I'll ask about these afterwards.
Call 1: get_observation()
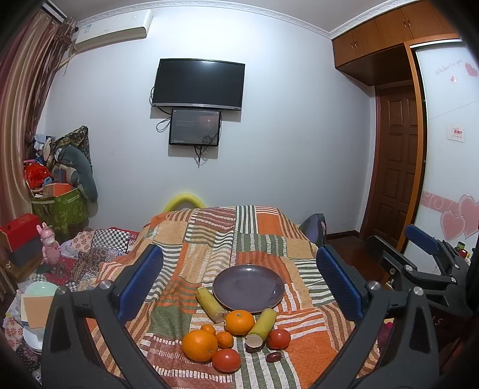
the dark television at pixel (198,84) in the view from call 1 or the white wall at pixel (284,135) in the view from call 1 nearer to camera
Closer: the dark television
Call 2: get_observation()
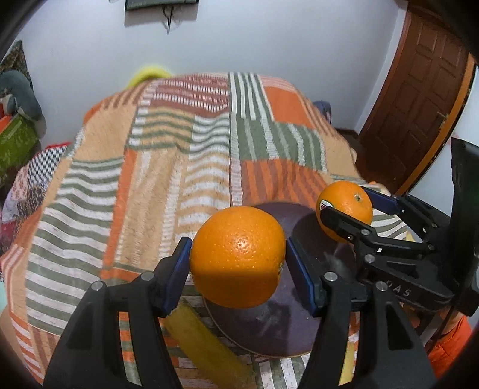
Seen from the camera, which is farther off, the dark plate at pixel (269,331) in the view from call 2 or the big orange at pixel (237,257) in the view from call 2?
My answer is the dark plate.
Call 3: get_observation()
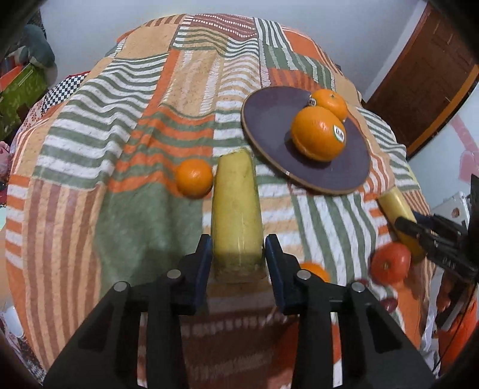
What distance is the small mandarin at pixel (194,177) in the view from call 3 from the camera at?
About 0.15m from the camera.
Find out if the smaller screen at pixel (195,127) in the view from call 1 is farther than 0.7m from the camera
Yes
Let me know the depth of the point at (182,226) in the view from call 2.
I'd say 0.21m.
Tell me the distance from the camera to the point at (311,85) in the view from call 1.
It's about 1.52m away.
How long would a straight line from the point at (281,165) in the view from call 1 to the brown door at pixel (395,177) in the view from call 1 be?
Close to 1.38m.
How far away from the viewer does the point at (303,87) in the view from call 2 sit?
1.23m.
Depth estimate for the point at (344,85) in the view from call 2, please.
The camera is 1.29m from the point at (344,85) in the view from call 2.
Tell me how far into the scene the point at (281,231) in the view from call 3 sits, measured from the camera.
Somewhere near 0.16m.
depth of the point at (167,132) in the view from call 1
1.36m from the camera.
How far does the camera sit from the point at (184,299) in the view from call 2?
Roughly 0.16m from the viewpoint.
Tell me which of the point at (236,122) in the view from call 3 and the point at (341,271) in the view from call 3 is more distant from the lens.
It would be the point at (236,122) in the view from call 3.
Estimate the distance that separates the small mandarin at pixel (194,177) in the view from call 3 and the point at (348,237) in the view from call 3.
Looks like 0.16m.
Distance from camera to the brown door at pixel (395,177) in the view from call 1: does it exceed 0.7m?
Yes
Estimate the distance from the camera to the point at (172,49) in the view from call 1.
Estimated at 1.17m.
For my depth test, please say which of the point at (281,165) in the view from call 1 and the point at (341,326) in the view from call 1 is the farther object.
The point at (281,165) in the view from call 1.
